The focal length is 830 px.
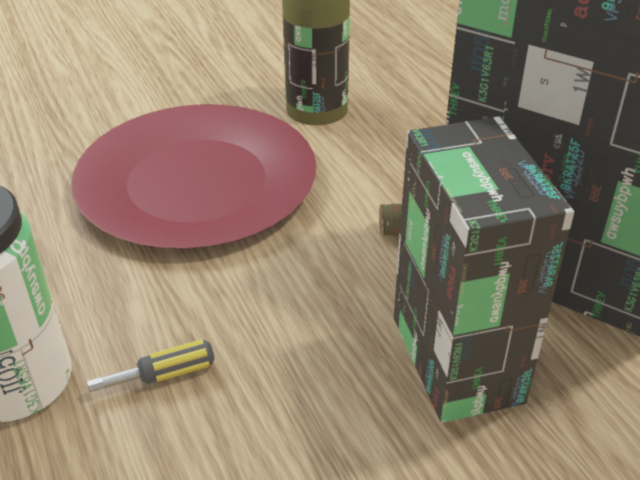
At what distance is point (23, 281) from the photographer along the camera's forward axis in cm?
49.0

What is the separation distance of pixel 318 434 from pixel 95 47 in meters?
0.59

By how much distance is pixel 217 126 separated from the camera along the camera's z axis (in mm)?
797

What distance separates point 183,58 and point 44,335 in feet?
1.56

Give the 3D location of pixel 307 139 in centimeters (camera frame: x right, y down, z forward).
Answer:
(-1.2, -9.6, 79.7)

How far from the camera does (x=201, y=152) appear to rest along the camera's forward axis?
2.540 feet

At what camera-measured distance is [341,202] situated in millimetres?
722

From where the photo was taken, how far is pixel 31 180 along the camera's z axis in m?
0.75

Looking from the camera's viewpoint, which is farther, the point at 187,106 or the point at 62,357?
the point at 187,106

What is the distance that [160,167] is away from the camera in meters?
0.76

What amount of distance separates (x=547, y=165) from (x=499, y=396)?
0.16 metres

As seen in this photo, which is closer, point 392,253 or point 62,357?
point 62,357

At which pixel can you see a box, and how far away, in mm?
(476, 264), 454 mm

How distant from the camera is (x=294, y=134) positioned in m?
0.78

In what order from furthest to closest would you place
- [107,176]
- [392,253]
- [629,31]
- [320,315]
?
1. [107,176]
2. [392,253]
3. [320,315]
4. [629,31]

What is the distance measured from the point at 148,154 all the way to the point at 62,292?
0.18m

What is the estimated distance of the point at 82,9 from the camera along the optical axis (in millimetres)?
1015

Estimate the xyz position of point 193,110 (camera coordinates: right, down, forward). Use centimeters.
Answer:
(-12.4, -12.6, 81.1)
